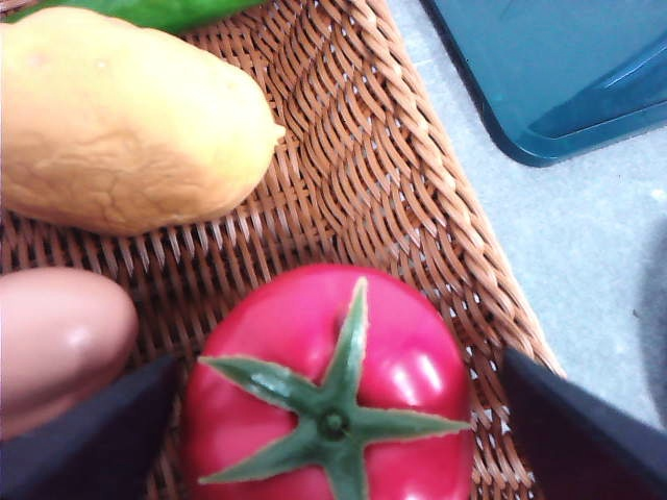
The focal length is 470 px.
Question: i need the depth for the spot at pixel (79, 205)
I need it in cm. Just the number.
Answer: 13.6

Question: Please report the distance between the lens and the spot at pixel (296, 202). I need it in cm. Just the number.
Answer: 19.5

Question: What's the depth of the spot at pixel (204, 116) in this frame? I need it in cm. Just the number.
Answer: 13.7

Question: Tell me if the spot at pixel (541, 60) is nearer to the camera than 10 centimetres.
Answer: No

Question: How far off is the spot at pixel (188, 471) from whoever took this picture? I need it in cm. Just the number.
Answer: 10.7

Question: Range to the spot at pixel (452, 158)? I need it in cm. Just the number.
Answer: 15.2

